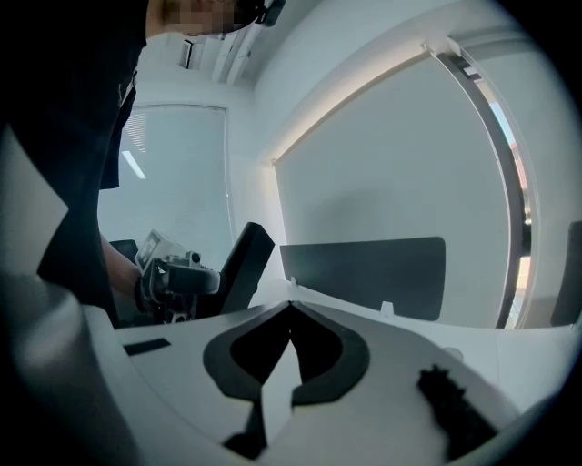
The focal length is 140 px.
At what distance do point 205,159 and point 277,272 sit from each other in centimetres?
108.5

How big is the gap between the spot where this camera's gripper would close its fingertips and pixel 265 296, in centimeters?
68.7

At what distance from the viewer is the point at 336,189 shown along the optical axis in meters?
0.693

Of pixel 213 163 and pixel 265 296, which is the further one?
pixel 213 163

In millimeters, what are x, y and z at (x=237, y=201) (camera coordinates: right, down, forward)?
(-429, -225, 1011)

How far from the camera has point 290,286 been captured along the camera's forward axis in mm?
797

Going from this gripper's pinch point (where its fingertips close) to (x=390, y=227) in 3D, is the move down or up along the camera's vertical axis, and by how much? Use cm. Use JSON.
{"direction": "up", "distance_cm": 6.7}

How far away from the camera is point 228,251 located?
3.130 ft

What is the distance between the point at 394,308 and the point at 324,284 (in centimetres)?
30.8

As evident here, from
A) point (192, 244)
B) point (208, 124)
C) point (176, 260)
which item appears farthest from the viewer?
point (208, 124)

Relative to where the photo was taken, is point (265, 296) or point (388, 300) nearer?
point (388, 300)

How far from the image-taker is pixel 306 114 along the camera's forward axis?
0.685 metres

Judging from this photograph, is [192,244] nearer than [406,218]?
No

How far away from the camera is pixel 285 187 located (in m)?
1.065

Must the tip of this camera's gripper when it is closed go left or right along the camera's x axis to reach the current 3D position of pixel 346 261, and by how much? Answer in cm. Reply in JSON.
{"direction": "right", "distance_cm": 20.2}

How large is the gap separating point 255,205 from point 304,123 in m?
0.694

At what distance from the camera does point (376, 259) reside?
379mm

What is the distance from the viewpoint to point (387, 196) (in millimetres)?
489

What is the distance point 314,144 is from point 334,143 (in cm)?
16.0

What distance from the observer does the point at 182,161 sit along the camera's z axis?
811 millimetres

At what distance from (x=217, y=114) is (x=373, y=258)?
1.647 metres

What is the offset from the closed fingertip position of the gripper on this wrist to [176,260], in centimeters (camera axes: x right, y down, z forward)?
(-17.1, -0.7, 6.5)

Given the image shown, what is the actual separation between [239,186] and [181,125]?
784 millimetres

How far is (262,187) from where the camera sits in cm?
112.3

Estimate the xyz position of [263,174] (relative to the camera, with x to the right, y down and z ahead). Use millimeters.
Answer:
(-261, -491, 1136)

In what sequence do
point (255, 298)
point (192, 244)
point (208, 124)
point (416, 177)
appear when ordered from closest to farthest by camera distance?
point (416, 177), point (255, 298), point (192, 244), point (208, 124)

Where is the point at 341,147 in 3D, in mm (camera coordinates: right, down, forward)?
(248, -426, 625)
